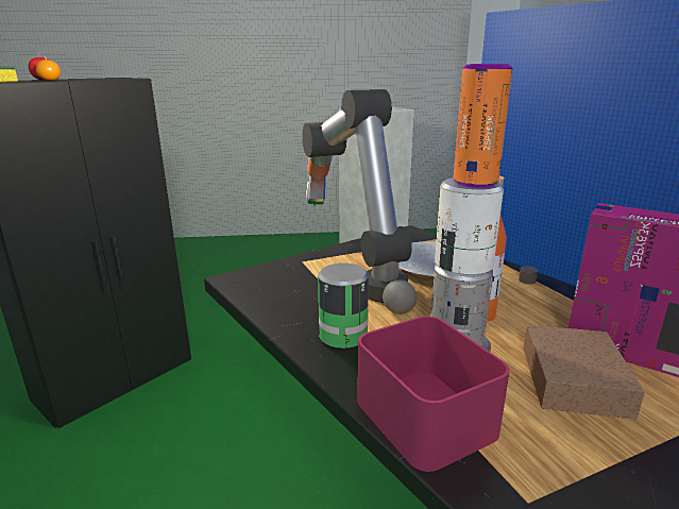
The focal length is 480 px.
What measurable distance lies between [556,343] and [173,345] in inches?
64.17

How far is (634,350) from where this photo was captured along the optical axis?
65.5cm

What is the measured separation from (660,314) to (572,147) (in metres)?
0.564

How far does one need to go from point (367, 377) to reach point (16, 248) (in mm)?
1316

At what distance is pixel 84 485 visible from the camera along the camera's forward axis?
1421 millimetres

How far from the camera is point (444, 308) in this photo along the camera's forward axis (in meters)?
0.614

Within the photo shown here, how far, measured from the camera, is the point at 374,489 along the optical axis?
4.600ft

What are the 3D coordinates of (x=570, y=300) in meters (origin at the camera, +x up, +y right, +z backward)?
(-0.081, 0.407, -0.840)

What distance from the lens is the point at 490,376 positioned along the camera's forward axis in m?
0.540

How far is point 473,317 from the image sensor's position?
607 mm

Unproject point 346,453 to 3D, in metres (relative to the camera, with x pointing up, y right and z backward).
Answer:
(-0.640, 0.024, -1.532)

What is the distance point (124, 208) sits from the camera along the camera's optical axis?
163.4 cm

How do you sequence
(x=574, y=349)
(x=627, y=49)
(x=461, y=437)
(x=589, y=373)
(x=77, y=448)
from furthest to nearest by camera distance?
(x=77, y=448), (x=627, y=49), (x=574, y=349), (x=589, y=373), (x=461, y=437)

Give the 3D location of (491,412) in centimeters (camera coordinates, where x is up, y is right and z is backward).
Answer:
(-16.8, 16.2, -50.6)

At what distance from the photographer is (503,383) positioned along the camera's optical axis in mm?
498

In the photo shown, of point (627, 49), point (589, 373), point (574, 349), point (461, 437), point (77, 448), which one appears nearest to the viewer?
point (461, 437)

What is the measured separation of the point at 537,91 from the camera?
111.4 cm

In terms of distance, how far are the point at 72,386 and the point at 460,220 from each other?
159.3cm

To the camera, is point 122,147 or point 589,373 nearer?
point 589,373

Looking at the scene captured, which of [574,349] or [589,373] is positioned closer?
[589,373]

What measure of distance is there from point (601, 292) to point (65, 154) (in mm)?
1479

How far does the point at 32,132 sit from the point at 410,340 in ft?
4.315
